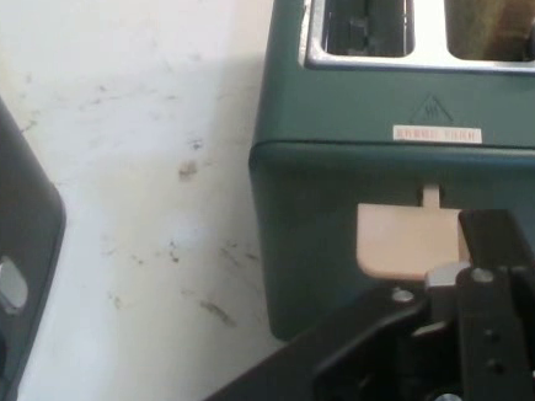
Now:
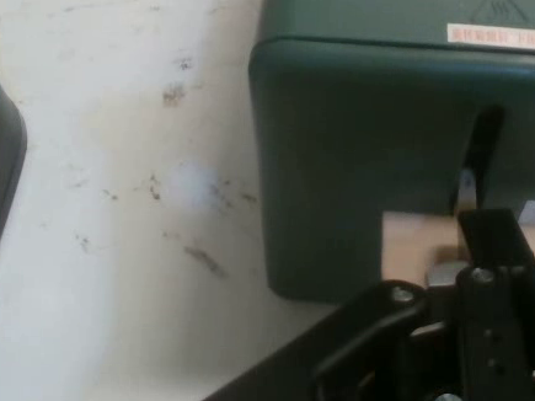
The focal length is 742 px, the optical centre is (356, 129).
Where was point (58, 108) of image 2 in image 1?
[91, 187]
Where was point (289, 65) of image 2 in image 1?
[278, 160]
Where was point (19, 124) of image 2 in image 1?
[59, 203]
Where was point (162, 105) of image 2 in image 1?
[179, 180]
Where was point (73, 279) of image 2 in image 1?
[108, 333]
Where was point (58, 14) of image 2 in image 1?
[88, 105]
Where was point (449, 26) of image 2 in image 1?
[394, 127]
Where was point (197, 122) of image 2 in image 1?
[208, 194]
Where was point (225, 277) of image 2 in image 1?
[235, 326]
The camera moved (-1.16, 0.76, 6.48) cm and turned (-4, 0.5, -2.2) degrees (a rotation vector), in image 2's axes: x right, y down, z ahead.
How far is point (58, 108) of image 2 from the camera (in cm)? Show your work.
In image 1: (91, 187)
Lens distortion: small
Corrected for the turn = (91, 187) rotated by (4, -0.5, 2.2) degrees = (83, 125)
Disparity in x = 83 - 58 = 25 px
Pixels from centre = 83 - 356 = -273 px
Depth = (focal length × move right - pixels from centre × move ahead) / disparity = (742 × (-1.16) - (-273) × 6.48) / 25 = (-860.72 - (-1769.04)) / 25 = 908.32 / 25 = 36.3 cm
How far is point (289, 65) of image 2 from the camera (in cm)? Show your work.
In image 1: (278, 160)
Lens distortion: small
Corrected for the turn = (278, 160) rotated by (4, -0.5, 2.2) degrees = (271, 105)
Disparity in y = 105 - 65 = 40 px
Pixels from centre = 105 - 129 = -24 px
Depth = (focal length × move down - pixels from centre × move ahead) / disparity = (742 × 0.76 - (-24) × 6.48) / 40 = (563.92 - (-155.52)) / 40 = 719.44 / 40 = 18.0 cm
